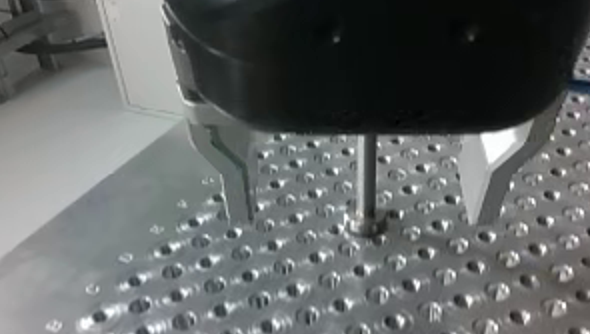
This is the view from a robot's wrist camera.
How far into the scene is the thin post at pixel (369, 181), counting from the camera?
About 25.0 cm.

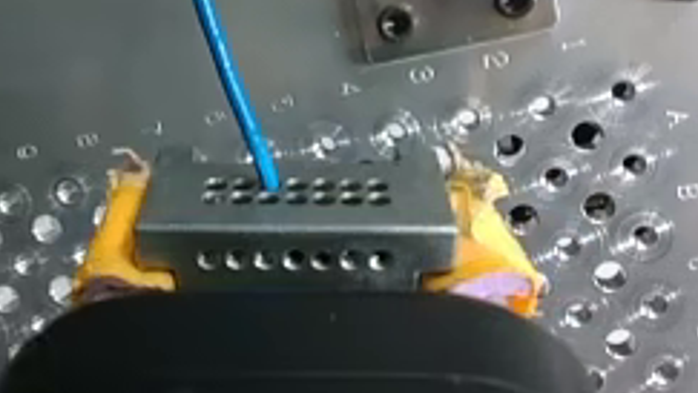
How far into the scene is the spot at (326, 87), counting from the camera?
About 24.5 cm.

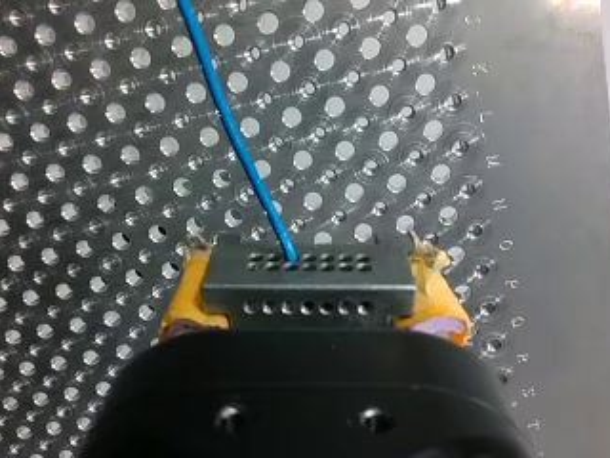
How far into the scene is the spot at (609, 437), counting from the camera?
About 29.7 cm.

